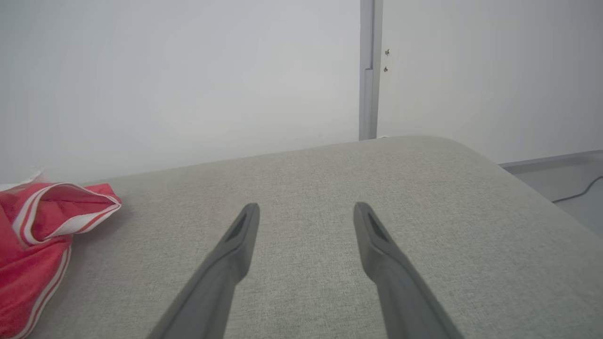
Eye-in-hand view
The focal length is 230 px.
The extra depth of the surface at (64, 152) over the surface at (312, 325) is 36.7 centimetres.
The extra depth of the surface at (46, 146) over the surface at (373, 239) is 44.3 centimetres.
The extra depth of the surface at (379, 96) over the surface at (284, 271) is 40.5 centimetres.
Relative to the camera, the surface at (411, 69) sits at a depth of 59.3 centimetres.
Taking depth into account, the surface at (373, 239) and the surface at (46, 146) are 77.1 centimetres apart.
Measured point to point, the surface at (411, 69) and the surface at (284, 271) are 59.5 centimetres apart.
